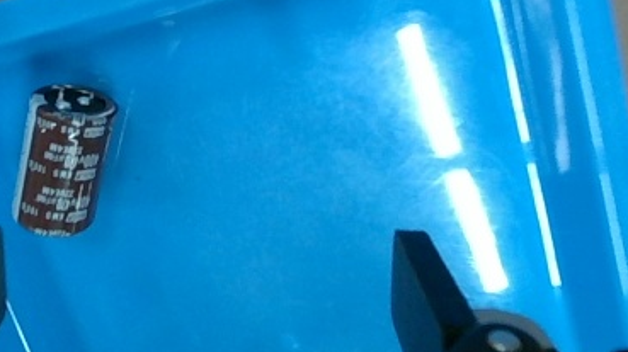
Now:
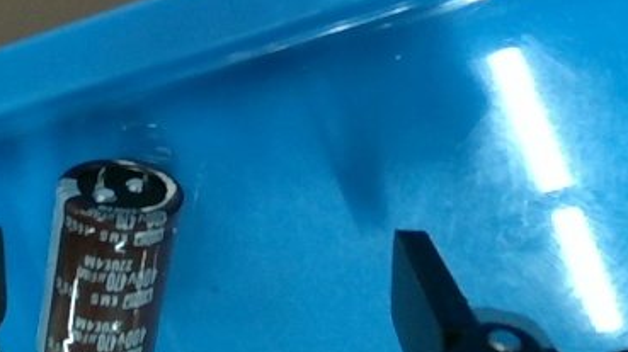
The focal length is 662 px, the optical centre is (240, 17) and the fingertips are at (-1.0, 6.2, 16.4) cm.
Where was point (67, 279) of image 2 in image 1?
[37, 160]
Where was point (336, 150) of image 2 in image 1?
[223, 80]
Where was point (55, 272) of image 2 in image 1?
[28, 157]
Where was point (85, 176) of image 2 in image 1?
[49, 93]
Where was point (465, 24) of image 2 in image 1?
out of view
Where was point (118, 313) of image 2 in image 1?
[71, 184]
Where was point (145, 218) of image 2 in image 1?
[92, 119]
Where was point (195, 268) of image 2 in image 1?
[125, 161]
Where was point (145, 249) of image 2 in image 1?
[91, 140]
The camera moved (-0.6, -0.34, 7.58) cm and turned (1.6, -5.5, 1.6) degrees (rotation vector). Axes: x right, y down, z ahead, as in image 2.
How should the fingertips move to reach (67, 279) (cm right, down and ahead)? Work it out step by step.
Same point in image 1: (37, 160)
Lens distortion: small
Without the rotation = (37, 160) rotated by (-1.6, 5.5, -1.6) degrees = (108, 180)
Shift in y = 180 − 279 = -99 px
Pixels from centre = 180 − 17 = 163 px
Depth = (focal length × move down − pixels from centre × move ahead) / shift = (662 × (-0.34) − 163 × 7.58) / (-99) = (-225.08 − 1235.54) / (-99) = -1460.62 / (-99) = 14.8 cm
Right of the camera = (x − centre x) × depth / focal length = (67 − 240) × 14.8 / 662 = -3.9 cm
Down from the camera = (y − centre y) × depth / focal length = (279 − 17) × 14.8 / 662 = 5.9 cm
Offset = (right, down, depth) − fingertips = (-3.9, 5.9, 14.8) − (-1.0, 6.2, 16.4) = (-2.9, -0.3, -1.6) cm
Between the fingers? maybe
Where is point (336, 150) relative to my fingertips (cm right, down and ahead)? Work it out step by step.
Same point in image 1: (223, 80)
Lens distortion: small
Without the rotation = (223, 80) rotated by (-1.6, 5.5, -1.6) degrees = (289, 98)
Shift in y = 98 − 150 = -52 px
Pixels from centre = 98 − 17 = 81 px
Depth = (focal length × move down − pixels from centre × move ahead) / shift = (662 × (-0.34) − 81 × 7.58) / (-52) = (-225.08 − 613.98) / (-52) = -839.06 / (-52) = 16.1 cm
Right of the camera = (x − centre x) × depth / focal length = (336 − 240) × 16.1 / 662 = 2.3 cm
Down from the camera = (y − centre y) × depth / focal length = (150 − 17) × 16.1 / 662 = 3.2 cm
Offset = (right, down, depth) − fingertips = (2.3, 3.2, 16.1) − (-1.0, 6.2, 16.4) = (3.3, -3.0, -0.3) cm
Between the fingers? no
